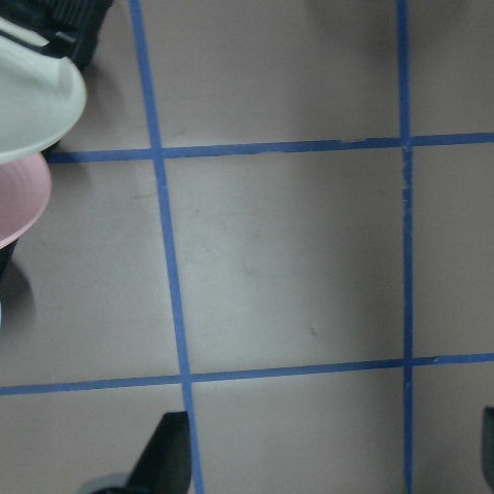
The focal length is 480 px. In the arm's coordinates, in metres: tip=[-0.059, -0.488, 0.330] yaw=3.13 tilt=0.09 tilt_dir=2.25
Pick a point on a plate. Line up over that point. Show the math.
Plate: at (6, 196)
Spot straight below the gripper: (291, 246)
Gap right in the picture ≈ -0.230 m
Gap up in the picture ≈ 0.062 m
Picture right, in the arm's axes = (cos(yaw), sin(yaw)) = (cos(3.13), sin(3.13)) = (-1.000, 0.012)
Picture up, in the arm's axes = (-sin(yaw), cos(yaw)) = (-0.012, -1.000)
Move = gap right × picture right + gap up × picture up = -0.230 × (-1.000, 0.012) + 0.062 × (-0.012, -1.000) = (0.229, -0.065) m
Target = tip + move = (-0.059, -0.488) + (0.229, -0.065) = (0.170, -0.553) m
Distance to move = √(0.229² + (-0.065)²) = 0.238 m
Lined up before moving (within 0.02 m)? 0.238 ≥ 0.02, so no
